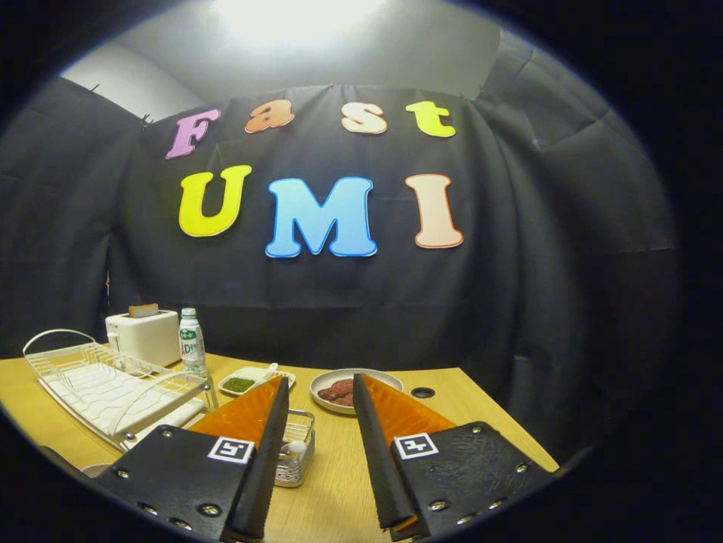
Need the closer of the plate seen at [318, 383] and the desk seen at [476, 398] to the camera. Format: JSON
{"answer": "desk"}
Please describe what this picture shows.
A two-jawed gripper with orange inner surfaces faces a wooden table holding a dish rack, a toaster, a bottle and dishes of food, in front of a black curtain bearing colourful letters.
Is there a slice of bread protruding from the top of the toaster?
Yes, a slice of bread is protruding from the top of the toaster.
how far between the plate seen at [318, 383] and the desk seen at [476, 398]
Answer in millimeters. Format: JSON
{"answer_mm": 376}
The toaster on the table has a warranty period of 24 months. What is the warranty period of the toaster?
The warranty period of the toaster is 24 months.
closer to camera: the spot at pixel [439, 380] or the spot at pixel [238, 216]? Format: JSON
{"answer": "spot at pixel [439, 380]"}
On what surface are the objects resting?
A light wooden table.
